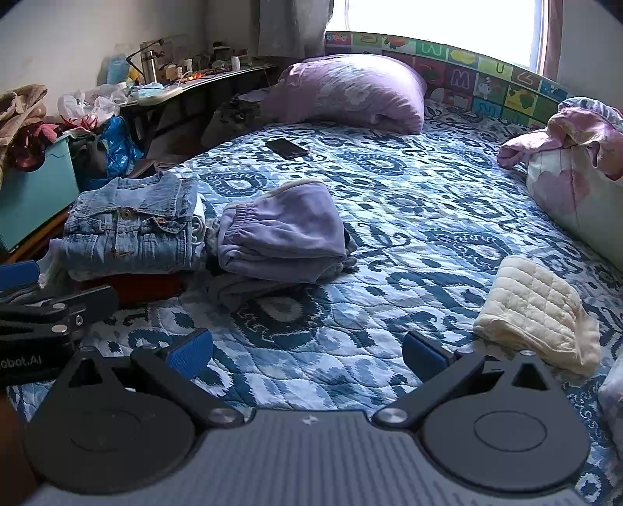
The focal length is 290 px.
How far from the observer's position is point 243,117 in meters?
1.465

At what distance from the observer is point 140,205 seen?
0.414m

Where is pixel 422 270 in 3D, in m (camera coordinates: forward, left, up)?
(0.492, -0.204, -0.014)

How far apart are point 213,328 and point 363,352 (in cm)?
22.3

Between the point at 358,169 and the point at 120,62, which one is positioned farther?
the point at 120,62

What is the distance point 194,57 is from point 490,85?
1821mm

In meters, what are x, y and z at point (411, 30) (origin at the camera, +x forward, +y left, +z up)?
(1.105, -0.555, 1.251)

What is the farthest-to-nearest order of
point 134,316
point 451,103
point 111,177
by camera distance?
1. point 451,103
2. point 111,177
3. point 134,316

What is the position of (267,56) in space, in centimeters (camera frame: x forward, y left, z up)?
(142.7, 25.1, 126.4)

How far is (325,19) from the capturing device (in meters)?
1.188

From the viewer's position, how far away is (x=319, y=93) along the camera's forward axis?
1019 millimetres

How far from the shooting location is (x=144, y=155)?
1266 millimetres

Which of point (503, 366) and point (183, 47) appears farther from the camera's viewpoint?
point (183, 47)

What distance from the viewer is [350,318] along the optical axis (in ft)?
1.382

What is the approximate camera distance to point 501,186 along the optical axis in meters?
0.766

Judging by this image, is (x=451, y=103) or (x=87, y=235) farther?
(x=451, y=103)

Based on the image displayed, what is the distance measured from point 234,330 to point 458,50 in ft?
5.254

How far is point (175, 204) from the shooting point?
428 mm

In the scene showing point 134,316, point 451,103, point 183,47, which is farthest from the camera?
point 183,47

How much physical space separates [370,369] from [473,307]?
0.711ft

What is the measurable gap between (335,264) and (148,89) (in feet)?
4.133

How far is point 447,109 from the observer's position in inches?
50.48

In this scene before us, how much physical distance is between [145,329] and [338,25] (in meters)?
1.725
